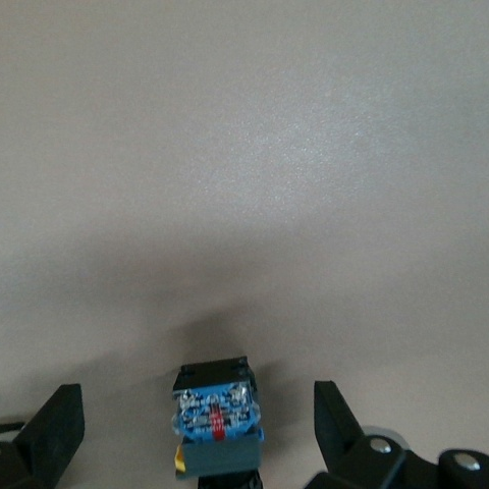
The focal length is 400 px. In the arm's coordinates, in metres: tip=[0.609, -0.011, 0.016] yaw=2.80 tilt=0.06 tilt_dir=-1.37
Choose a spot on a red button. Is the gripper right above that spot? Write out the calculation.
Red button: pixel (215, 422)
Where the gripper would land: (198, 388)
Gap right in the image ≈ 0.007 m
Gap up in the image ≈ -0.013 m
Image right, in the arm's axes = (cos(yaw), sin(yaw)) = (cos(2.80), sin(2.80)) = (-0.942, 0.335)
Image up, in the arm's axes = (-sin(yaw), cos(yaw)) = (-0.335, -0.942)
Move = gap right * image right + gap up * image up = 0.007 * (-0.942, 0.335) + (-0.013) * (-0.335, -0.942) = (-0.002, 0.015) m
Goal = tip + move = (0.609, -0.011) + (-0.002, 0.015) = (0.607, 0.004) m
Length of the move = sqrt((-0.002)^2 + 0.015^2) = 0.015 m
Lined up (within 0.02 m)? 0.015 < 0.02, so yes
